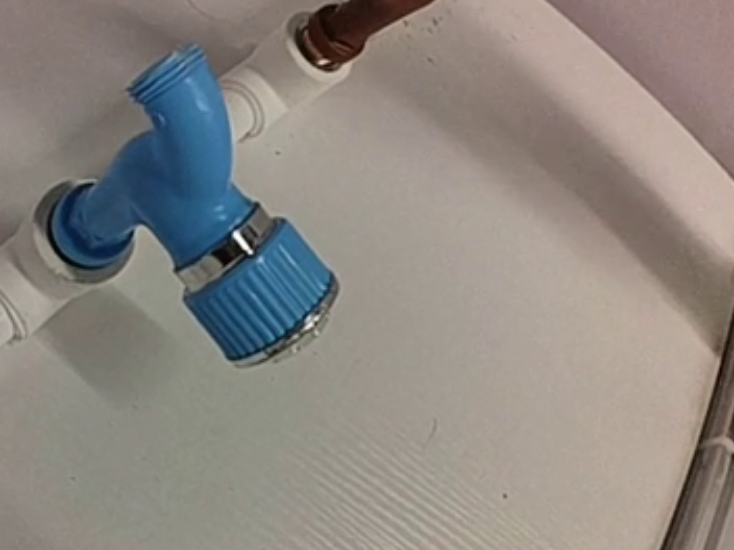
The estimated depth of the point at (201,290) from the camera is 7.3 inches.
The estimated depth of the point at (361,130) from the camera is 15.0 inches.
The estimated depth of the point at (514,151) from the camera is 16.8 inches.
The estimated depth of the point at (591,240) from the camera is 16.6 inches.
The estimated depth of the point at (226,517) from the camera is 10.1 inches.
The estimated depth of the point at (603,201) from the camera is 17.6 inches.
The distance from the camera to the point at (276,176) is 13.5 inches.
